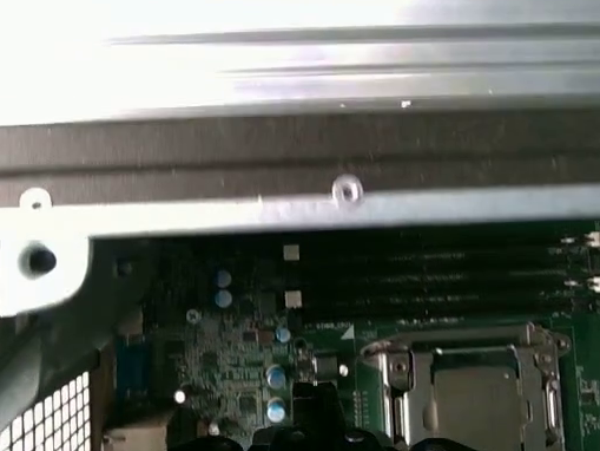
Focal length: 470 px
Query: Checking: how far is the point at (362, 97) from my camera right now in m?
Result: The depth of the point at (362, 97) is 0.26 metres.
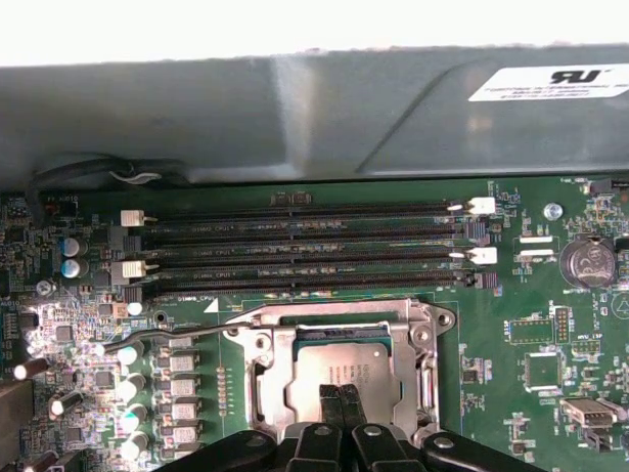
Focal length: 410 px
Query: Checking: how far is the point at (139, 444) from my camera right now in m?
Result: The depth of the point at (139, 444) is 0.17 metres.
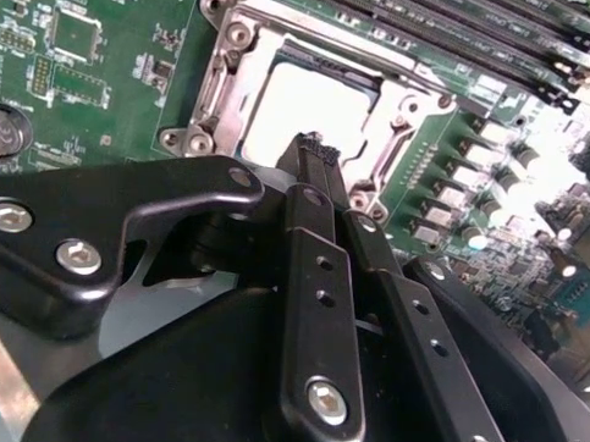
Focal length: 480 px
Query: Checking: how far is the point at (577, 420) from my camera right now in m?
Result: The depth of the point at (577, 420) is 0.09 metres.
